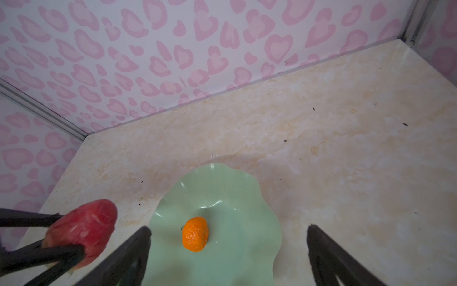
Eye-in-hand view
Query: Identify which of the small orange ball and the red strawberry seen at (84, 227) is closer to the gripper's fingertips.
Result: The red strawberry
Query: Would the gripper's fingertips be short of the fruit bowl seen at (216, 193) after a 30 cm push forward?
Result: No
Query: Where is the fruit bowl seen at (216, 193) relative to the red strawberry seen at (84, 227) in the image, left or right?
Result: Right
